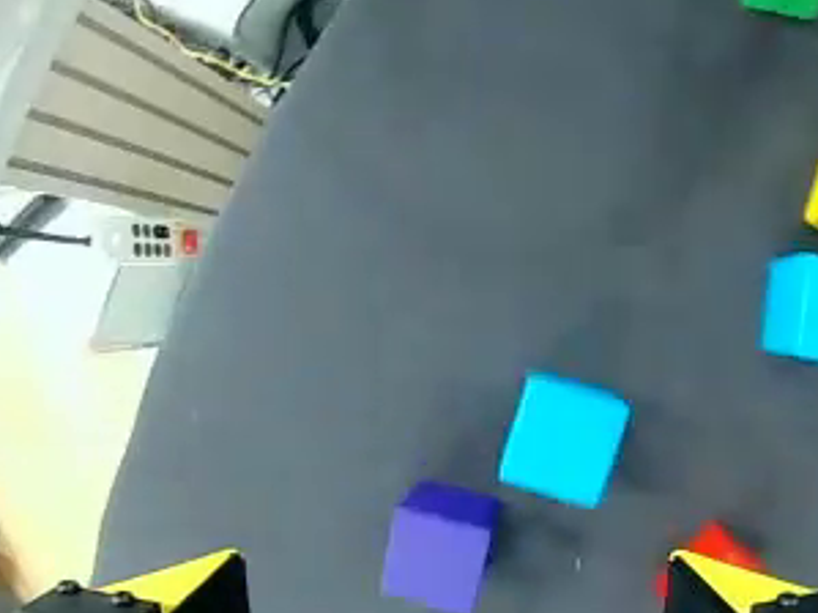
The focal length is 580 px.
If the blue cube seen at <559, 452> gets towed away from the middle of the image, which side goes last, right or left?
Left
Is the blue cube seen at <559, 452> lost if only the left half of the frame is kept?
Yes
